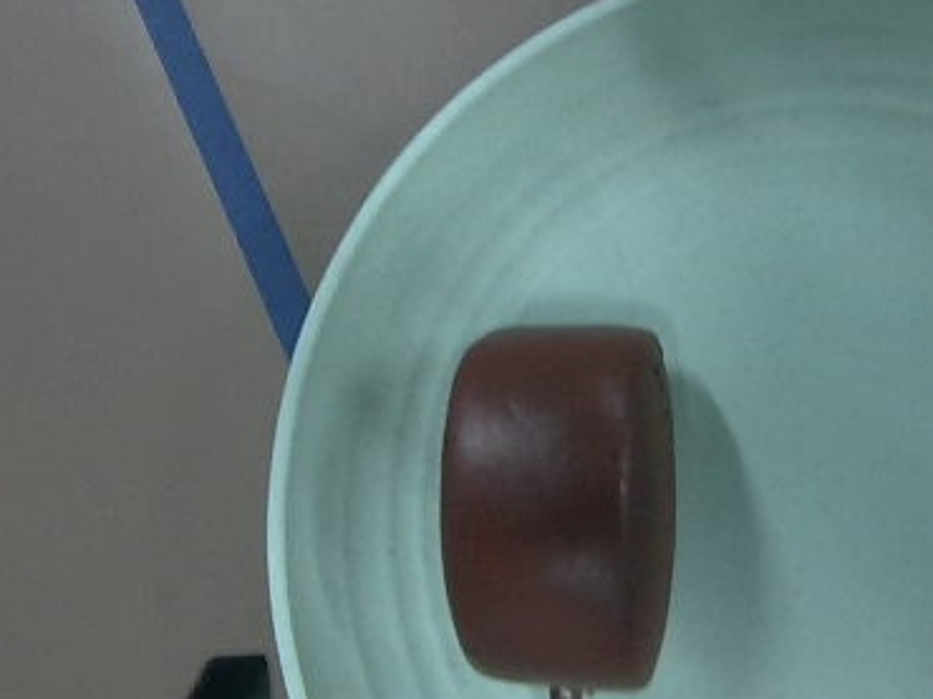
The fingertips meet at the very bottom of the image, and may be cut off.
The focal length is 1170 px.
The approach-axis offset between the TCP and the dark reddish-brown bun at (561,505) is 0.03 metres.
In the pointing direction, the distance still to close between the jaws and the pale green plate at (926,306) is 0.06 metres.
For alignment with the pale green plate at (926,306), the direction of travel is right.
